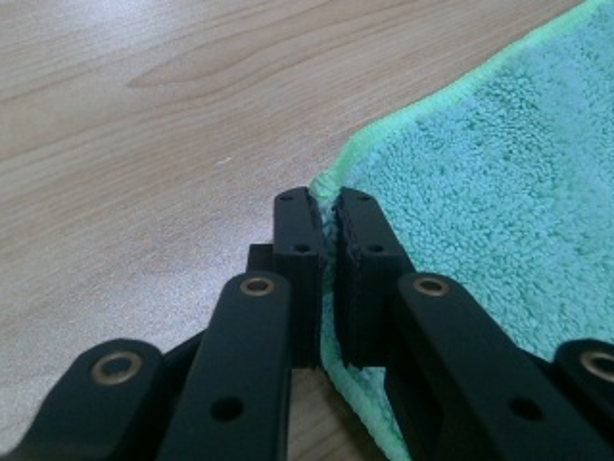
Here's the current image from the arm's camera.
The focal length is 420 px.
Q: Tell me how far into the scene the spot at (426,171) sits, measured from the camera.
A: 12 centimetres
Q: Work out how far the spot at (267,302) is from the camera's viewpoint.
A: 7 centimetres
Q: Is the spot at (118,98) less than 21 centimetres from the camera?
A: yep
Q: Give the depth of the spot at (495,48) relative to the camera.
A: 16 centimetres
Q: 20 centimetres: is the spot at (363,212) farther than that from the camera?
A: nope
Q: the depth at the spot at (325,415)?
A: 10 centimetres
